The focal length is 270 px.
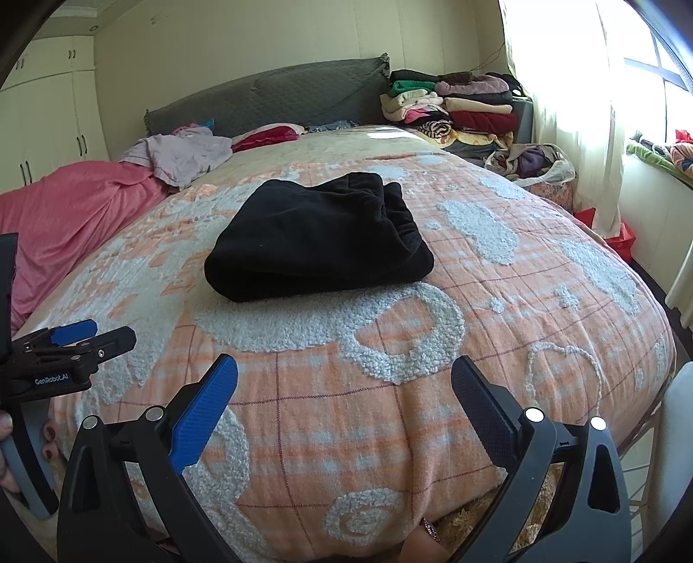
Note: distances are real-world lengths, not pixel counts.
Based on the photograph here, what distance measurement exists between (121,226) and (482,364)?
94.0 centimetres

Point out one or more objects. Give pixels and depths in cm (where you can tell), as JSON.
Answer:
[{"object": "black garment", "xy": [321, 237], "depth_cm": 21.9}, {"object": "orange-and-white blanket", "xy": [433, 390], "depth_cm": 15.6}, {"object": "pink sheet", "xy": [78, 216]}]

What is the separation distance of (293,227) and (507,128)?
1.83 m

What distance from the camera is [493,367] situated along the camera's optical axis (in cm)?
15.6

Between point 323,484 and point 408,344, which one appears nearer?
point 323,484

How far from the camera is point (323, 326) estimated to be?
20.9 centimetres

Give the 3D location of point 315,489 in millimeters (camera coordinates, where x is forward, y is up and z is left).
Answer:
(121, -119, 16)

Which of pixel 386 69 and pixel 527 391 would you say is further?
pixel 386 69

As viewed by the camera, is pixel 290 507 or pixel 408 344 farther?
pixel 408 344

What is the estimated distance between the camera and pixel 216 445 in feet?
0.45

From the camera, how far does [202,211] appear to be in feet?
1.65

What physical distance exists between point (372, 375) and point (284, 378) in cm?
6.1

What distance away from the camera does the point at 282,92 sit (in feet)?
5.39

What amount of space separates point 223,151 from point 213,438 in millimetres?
1631

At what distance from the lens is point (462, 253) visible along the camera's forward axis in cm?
25.9

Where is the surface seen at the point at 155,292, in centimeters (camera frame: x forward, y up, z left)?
(27.4, -1.0, 23.8)

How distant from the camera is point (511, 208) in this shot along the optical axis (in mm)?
346

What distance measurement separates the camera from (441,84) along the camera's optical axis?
4.336 ft
